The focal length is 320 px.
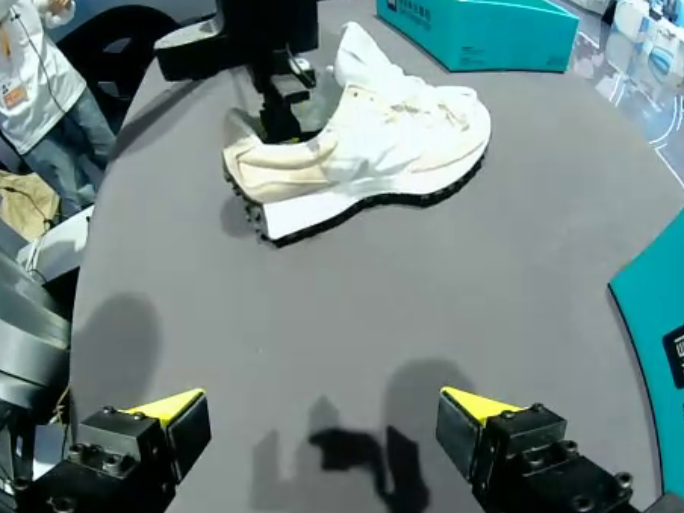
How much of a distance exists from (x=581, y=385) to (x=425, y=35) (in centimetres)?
58.8

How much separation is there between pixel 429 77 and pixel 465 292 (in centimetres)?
37.3

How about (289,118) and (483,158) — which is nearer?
(289,118)

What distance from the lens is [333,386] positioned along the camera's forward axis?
0.792 feet

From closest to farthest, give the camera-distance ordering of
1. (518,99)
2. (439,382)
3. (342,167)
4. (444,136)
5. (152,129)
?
(439,382), (342,167), (444,136), (518,99), (152,129)

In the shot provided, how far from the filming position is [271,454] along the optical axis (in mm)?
216

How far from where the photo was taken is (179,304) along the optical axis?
0.956ft

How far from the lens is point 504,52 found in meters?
0.431

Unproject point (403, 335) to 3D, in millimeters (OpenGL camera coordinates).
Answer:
(51, -65, -258)

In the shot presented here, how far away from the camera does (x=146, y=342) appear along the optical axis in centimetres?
27.4

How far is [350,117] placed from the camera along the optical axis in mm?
259

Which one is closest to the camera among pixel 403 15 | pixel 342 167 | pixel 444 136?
pixel 342 167

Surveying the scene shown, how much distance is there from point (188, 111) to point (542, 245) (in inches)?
22.48

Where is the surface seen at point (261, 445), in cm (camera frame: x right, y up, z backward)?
(-6.4, -15.1, -22.0)

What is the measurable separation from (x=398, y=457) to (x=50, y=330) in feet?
2.341

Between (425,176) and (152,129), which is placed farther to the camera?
(152,129)

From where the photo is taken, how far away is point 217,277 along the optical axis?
0.995ft

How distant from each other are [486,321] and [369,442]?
141 mm

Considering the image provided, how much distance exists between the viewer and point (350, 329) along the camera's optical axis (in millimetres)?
265

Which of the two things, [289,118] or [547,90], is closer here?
[289,118]

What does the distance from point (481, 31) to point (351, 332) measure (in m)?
0.508

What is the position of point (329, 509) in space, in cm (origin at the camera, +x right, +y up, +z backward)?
(-0.7, -19.2, -18.9)

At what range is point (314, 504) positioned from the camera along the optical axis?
7.55 inches
